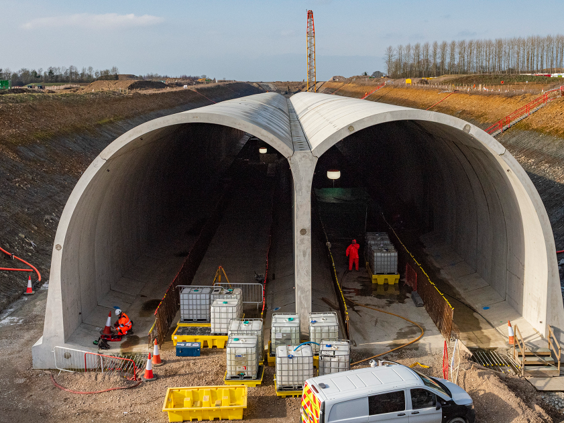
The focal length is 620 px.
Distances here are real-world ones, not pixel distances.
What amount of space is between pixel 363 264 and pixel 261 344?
341 inches

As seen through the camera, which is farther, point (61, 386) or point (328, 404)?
point (61, 386)

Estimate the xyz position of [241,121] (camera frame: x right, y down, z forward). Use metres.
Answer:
(-0.96, -2.12, 14.43)

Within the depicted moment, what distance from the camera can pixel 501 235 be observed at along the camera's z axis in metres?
16.4

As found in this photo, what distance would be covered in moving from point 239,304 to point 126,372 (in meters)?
3.09

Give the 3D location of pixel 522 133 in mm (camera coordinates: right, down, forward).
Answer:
(15124, -4942, 38774)

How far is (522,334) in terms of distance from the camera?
14.1 metres

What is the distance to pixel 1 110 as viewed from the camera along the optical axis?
35.6m

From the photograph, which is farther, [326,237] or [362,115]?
[326,237]

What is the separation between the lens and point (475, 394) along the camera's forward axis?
1129cm

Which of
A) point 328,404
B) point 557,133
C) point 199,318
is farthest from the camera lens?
point 557,133

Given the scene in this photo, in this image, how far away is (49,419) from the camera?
433 inches

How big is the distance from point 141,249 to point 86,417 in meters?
10.5

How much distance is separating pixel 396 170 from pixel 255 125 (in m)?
18.0

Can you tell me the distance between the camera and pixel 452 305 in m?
16.7

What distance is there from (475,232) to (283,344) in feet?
28.1

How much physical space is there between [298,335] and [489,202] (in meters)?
7.33

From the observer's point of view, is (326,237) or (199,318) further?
(326,237)

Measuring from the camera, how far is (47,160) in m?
32.0

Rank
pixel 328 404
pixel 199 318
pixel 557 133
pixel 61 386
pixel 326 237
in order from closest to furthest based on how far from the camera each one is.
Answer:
1. pixel 328 404
2. pixel 61 386
3. pixel 199 318
4. pixel 326 237
5. pixel 557 133

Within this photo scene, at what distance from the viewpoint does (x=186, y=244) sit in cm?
2329

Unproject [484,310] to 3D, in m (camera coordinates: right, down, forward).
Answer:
(5.27, 2.58, 16.02)

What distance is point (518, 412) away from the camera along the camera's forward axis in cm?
1033
